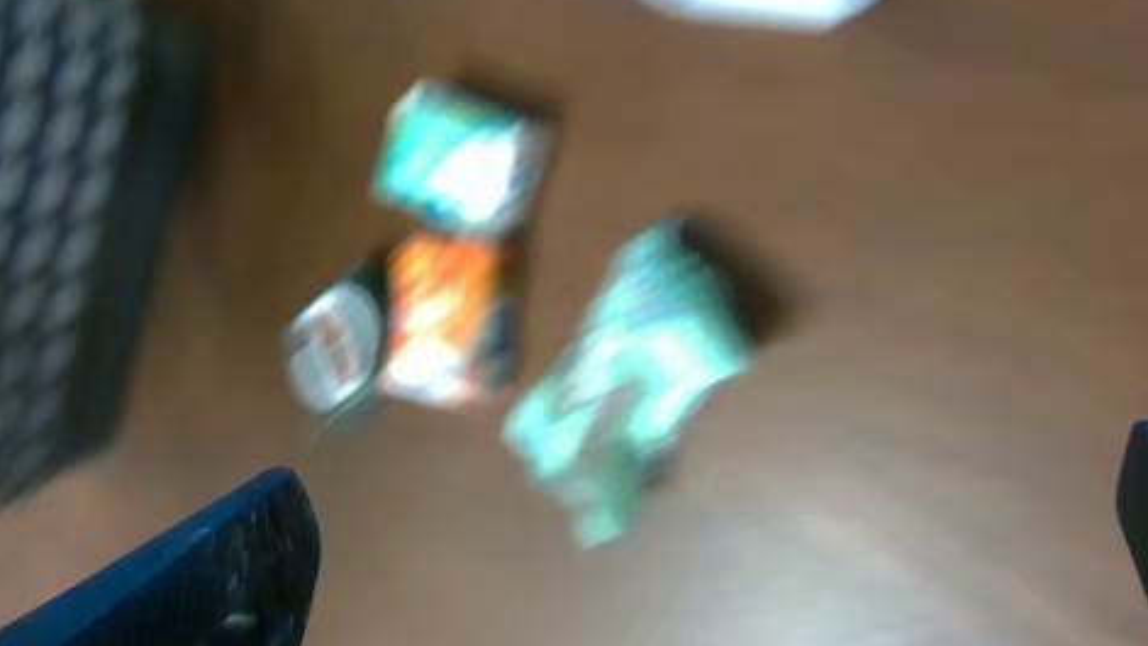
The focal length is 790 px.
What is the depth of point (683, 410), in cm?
32.3
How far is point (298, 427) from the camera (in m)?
0.45
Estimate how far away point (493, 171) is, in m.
0.35
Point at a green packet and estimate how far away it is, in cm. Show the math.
Location: (593, 425)
Edges: (576, 342), (684, 422)
Apparent span = √((684 − 576)² + (422 − 342)²) = 134 px
True span ≈ 5.5 cm
Distance from the camera = focal length × true span ÷ apparent span = 790 × 5.5 ÷ 134 = 32.4 cm
